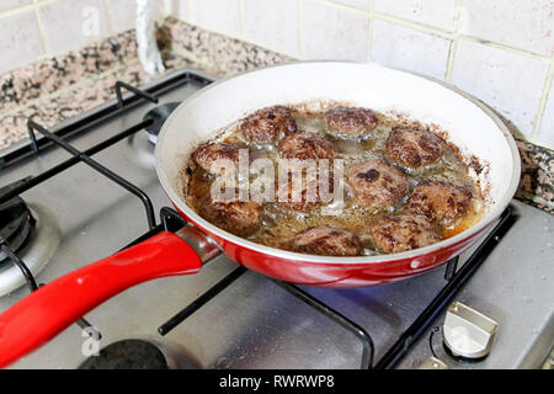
- Which has the larger depth value, the spot at column 542, row 79 or the pan rim?
- The spot at column 542, row 79 is further away.
- Are the camera and the meatball near column 328, row 241 separated by more than 36 centimeters? True or false?
- True.
- Compute the norm of the vector from the meatball near column 328, row 241 to the gas burner near column 139, row 356.
- It comes to 16.4 centimeters.
- camera to the spot at column 373, row 15 distance pls
- Estimated at 80.3 centimeters.
- What's the distance from my viewpoint to the gas burner near column 139, row 356?
- I'd estimate 60.5 centimeters.
- depth of the spot at column 315, row 158
- Looks like 74.3 centimeters.
- I need to know: is the spot at column 504, row 324 over 100 centimeters from the camera? True or false?
- False.
- How far are the spot at column 315, row 158 and the pan rim near column 342, row 260 from each other?
- Looks like 17.9 centimeters.
